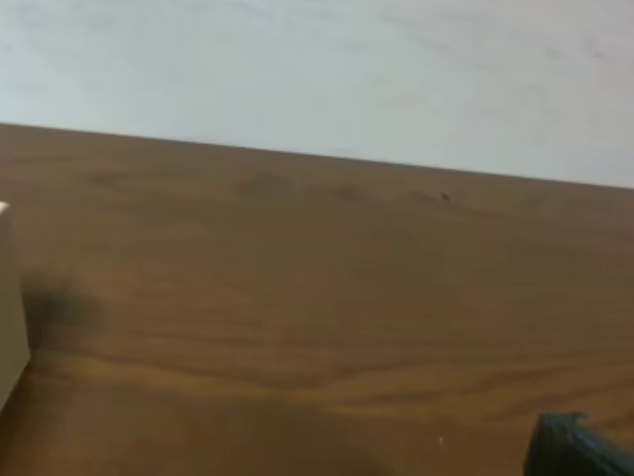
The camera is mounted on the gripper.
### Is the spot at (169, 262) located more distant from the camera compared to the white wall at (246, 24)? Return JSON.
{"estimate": false}

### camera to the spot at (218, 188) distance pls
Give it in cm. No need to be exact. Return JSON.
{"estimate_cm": 54}

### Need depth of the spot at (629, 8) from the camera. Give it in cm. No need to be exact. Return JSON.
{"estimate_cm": 56}

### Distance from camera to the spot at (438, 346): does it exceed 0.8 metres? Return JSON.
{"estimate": false}

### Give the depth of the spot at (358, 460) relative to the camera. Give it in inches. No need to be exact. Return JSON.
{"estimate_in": 12}

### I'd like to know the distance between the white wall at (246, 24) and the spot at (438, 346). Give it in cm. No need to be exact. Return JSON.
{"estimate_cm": 34}

